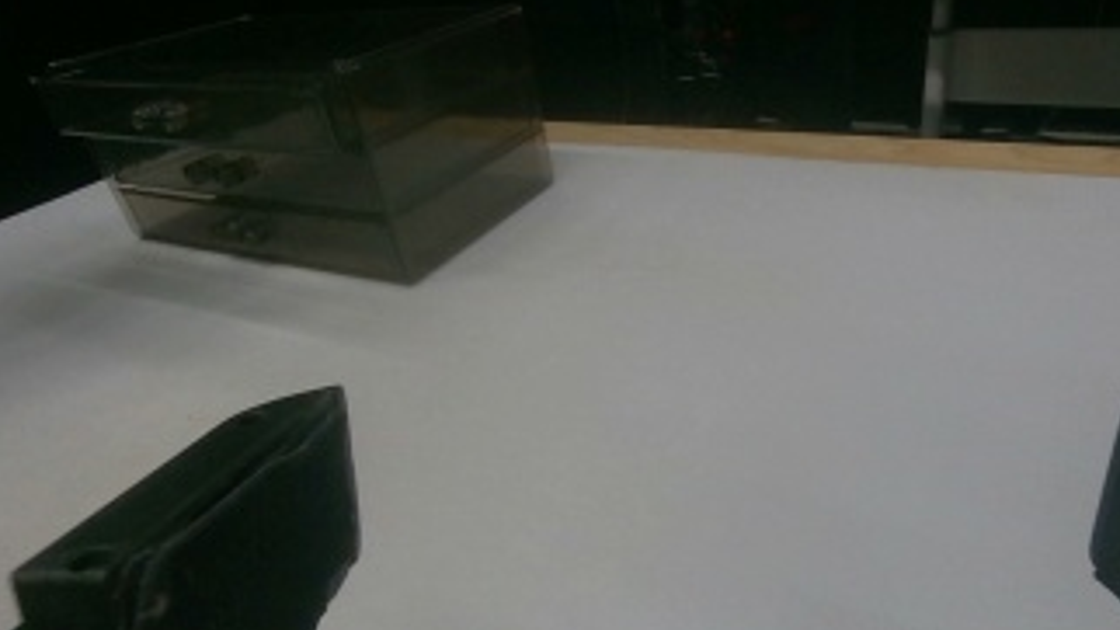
Where along the depth axis is the box at 311,140, counting from the camera?
[A] 314.0 cm
[B] 150.5 cm
[C] 72.1 cm
[D] 34.6 cm
=> D
Can you estimate how wide the box at 311,140 actually is?
[A] 41.1 cm
[B] 26.0 cm
=> B
